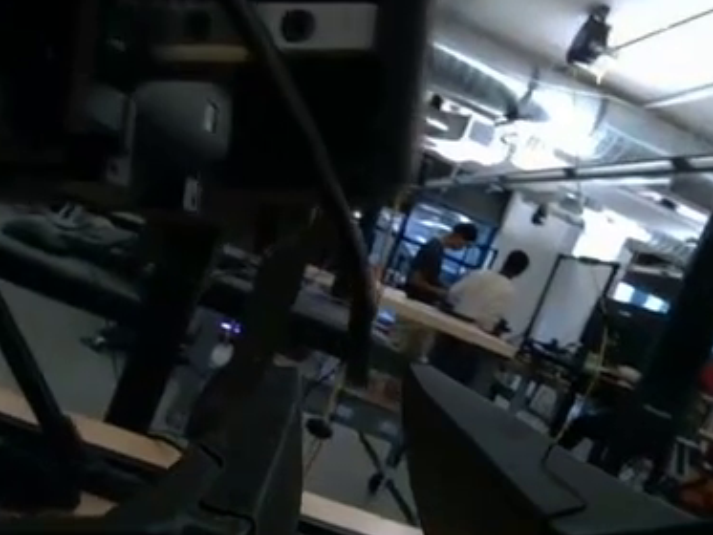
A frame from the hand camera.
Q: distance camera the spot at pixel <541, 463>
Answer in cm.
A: 7.0 centimetres
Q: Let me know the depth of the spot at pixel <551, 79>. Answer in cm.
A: 555.4 centimetres
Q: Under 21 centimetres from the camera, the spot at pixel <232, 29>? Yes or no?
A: yes
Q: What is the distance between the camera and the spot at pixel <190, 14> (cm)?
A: 12.7 centimetres
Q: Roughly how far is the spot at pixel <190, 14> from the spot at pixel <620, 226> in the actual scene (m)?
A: 6.322 metres
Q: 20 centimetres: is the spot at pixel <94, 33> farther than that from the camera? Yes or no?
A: no
